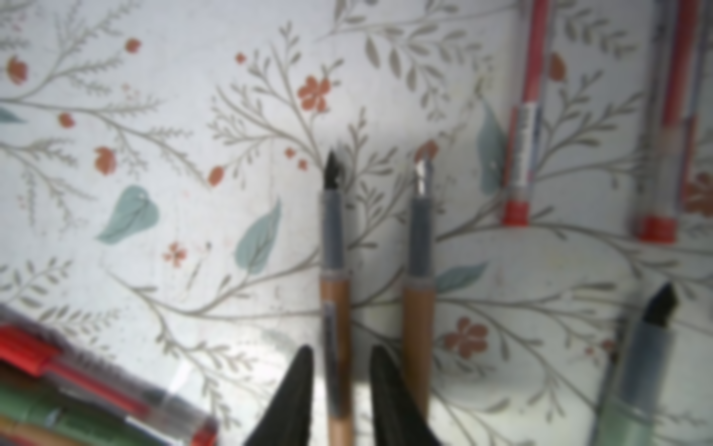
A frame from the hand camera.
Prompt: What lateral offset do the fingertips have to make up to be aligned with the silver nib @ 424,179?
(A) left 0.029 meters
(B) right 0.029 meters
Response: B

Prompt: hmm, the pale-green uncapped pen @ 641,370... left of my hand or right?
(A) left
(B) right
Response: B

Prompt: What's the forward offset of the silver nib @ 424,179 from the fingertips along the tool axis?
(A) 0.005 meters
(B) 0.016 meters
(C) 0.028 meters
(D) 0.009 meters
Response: C

